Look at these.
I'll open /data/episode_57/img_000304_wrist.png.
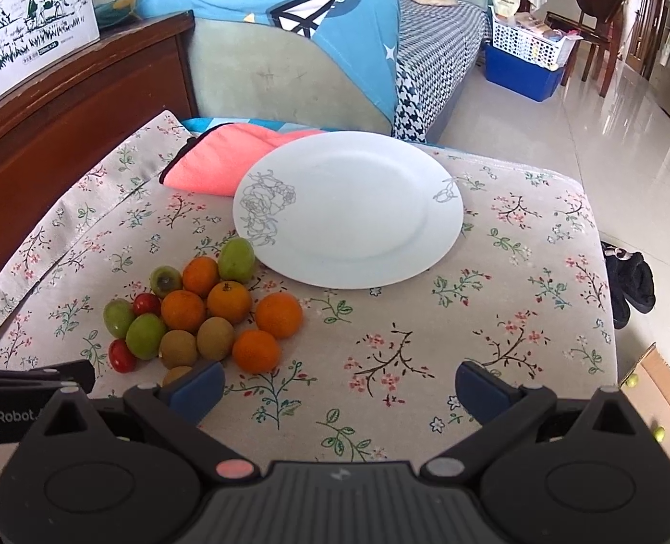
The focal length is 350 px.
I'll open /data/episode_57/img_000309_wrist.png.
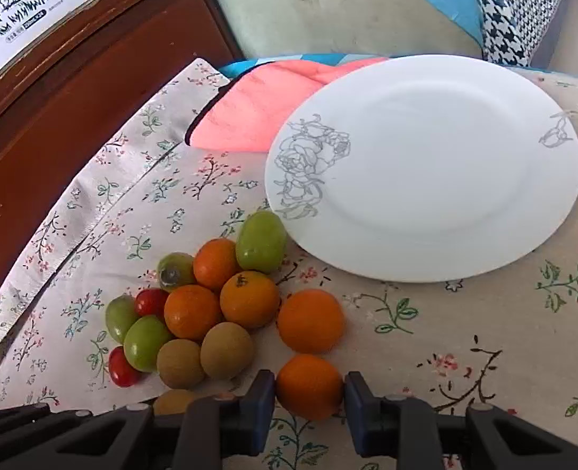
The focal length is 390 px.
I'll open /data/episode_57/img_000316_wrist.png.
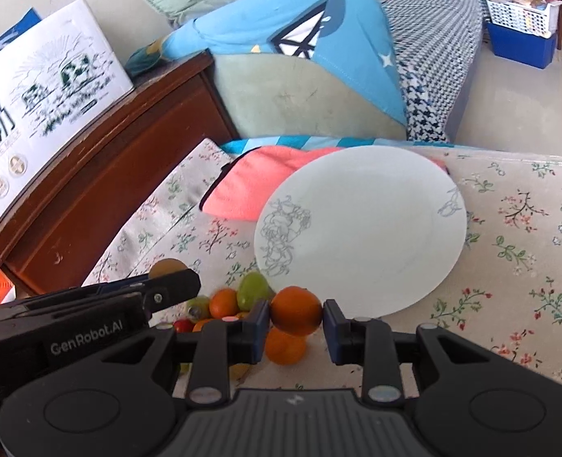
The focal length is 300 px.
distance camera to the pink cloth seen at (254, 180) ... 372 millimeters.
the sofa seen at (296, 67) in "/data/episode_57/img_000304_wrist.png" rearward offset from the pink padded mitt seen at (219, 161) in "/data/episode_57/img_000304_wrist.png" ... 61 millimeters.
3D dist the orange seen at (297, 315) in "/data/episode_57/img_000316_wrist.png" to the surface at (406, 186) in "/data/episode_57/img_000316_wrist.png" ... 216 millimeters.
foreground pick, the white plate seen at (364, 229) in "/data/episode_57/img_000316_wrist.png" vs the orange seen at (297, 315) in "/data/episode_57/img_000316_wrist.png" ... The orange.
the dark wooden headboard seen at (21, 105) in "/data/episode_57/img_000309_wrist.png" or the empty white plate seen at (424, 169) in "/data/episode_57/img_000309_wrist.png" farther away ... The dark wooden headboard.
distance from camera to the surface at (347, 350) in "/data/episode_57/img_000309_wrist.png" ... 181 millimeters.
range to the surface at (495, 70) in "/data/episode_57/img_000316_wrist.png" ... 1058 millimeters.
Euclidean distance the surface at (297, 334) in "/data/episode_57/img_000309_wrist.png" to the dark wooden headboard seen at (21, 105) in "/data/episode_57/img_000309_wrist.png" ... 350 millimeters.
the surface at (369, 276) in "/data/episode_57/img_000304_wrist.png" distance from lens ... 263 millimeters.
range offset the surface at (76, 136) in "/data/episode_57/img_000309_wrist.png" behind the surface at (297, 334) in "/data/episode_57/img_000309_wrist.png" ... 194 millimeters.
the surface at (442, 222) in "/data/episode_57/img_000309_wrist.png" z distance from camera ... 206 millimeters.
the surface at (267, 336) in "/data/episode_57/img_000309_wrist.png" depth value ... 203 millimeters.
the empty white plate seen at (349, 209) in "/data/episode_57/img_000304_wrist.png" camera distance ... 319 millimeters.
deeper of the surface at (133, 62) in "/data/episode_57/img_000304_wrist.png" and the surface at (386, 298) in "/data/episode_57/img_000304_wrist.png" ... The surface at (133, 62) in "/data/episode_57/img_000304_wrist.png".
